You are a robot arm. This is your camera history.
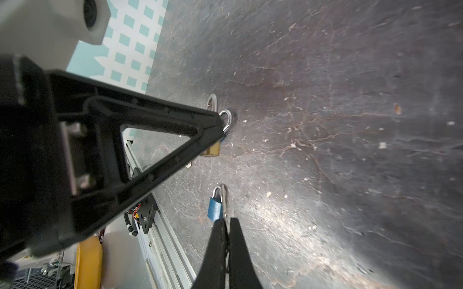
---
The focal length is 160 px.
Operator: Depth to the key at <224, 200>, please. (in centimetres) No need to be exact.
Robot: ~22cm
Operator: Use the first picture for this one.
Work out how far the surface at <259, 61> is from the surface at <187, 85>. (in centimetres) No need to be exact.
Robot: ~19cm
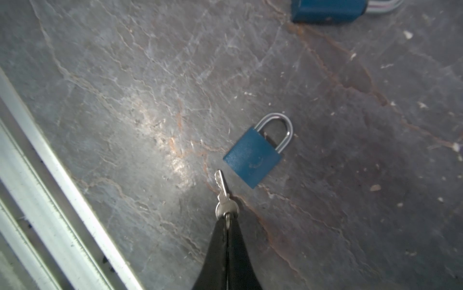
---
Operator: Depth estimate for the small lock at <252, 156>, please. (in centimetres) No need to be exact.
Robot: ~9cm
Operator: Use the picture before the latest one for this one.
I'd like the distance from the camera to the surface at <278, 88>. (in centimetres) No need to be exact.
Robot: ~18cm
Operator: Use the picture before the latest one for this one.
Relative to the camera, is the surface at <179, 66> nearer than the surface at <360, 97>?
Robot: no
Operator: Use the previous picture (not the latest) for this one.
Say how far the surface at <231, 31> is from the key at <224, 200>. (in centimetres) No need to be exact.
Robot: ~24cm
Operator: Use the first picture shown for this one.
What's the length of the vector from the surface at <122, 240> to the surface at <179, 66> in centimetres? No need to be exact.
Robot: ~51cm
